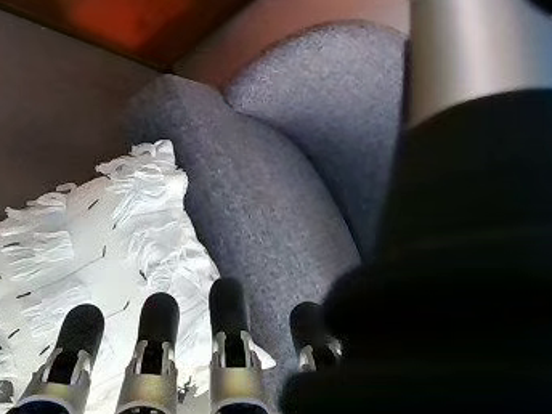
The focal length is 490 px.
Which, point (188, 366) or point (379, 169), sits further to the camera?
point (379, 169)

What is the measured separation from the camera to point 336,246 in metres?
1.068

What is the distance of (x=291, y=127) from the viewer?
45.05 inches

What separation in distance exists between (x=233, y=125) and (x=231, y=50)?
2.462 feet

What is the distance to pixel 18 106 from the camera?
38.20 inches

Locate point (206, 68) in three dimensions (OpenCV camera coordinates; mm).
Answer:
(-234, -468, 1609)

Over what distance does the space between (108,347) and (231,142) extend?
0.410 m

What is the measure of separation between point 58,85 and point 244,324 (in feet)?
3.815

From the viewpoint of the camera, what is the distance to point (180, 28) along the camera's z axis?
58.66 inches

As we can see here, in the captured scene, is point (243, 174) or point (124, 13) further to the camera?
point (124, 13)

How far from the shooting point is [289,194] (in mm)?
972

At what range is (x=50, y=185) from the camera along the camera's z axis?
958 mm

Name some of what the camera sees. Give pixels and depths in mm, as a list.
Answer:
- cushion [74,260]: 646 mm

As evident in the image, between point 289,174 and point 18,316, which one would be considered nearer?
point 18,316

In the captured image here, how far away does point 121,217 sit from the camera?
0.667 metres

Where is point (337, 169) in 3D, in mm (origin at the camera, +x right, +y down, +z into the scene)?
(146, -94, 1245)

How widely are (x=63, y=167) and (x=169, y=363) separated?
3.313 ft

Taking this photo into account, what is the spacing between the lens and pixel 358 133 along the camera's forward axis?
3.954 feet
